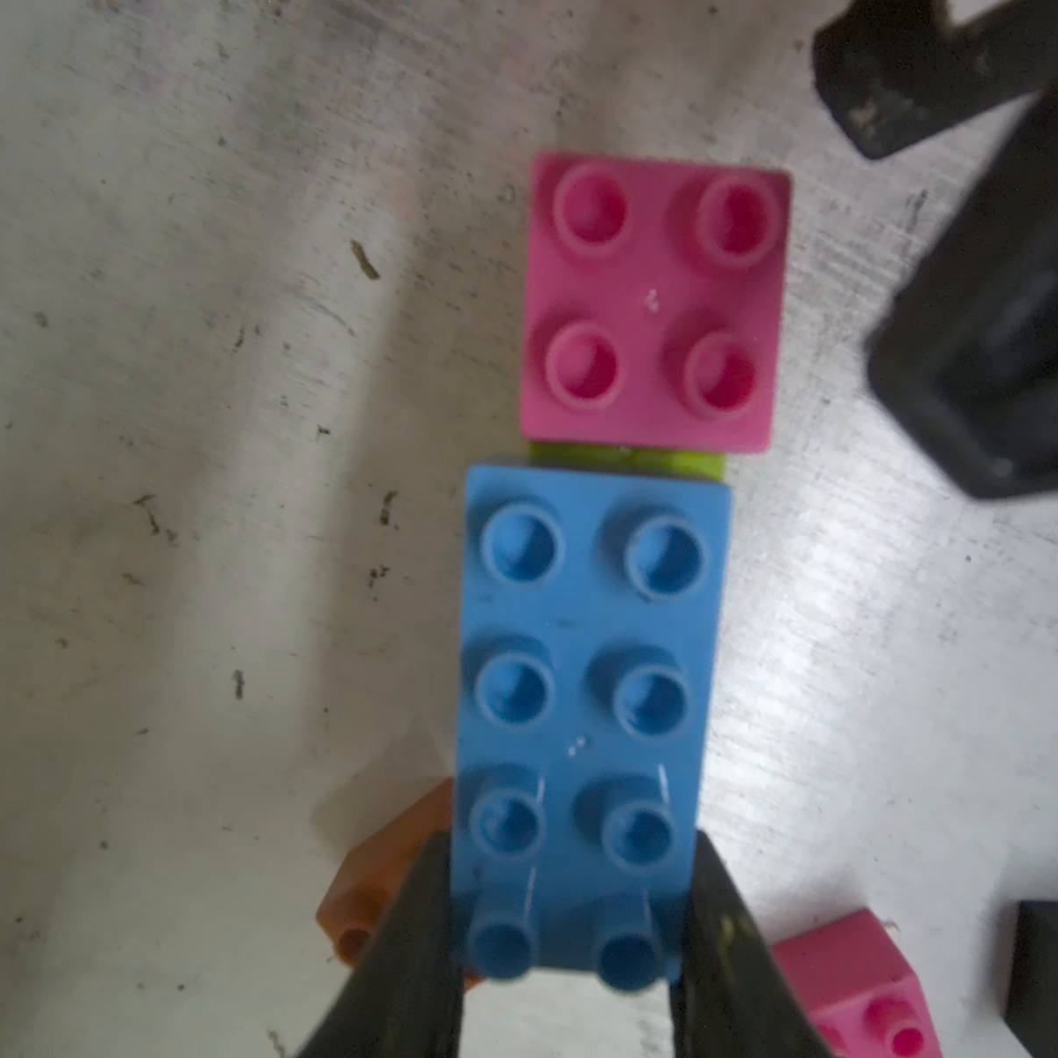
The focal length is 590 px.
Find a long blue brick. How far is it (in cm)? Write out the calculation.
Pixel: (596, 556)
Endpoints: (458, 719), (704, 739)
Apparent size = sqrt((704 - 458)^2 + (739 - 719)^2) = 247 px
Actual size ≈ 3.3 cm
Depth = focal length * actual size / apparent size = 590 * 3.3 / 247 = 7.9 cm
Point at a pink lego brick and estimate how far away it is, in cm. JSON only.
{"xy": [854, 982], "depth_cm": 12.7}
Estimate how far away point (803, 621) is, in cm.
13.5
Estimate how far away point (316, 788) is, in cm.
13.6
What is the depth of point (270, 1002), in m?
0.14
